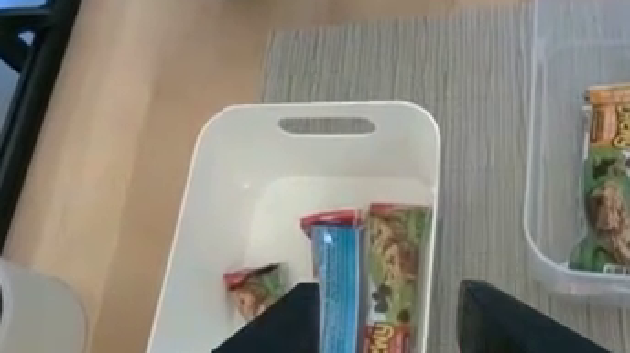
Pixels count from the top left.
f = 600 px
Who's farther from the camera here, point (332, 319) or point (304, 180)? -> Point (304, 180), it's more distant.
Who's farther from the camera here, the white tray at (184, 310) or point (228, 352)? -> The white tray at (184, 310), it's more distant.
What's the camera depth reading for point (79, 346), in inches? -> I'd estimate 15.6 in.
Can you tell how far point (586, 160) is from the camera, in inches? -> 13.7 in or so.
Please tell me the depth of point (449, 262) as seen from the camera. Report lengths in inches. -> 14.2 in from the camera.
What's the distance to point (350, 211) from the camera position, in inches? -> About 14.6 in from the camera.
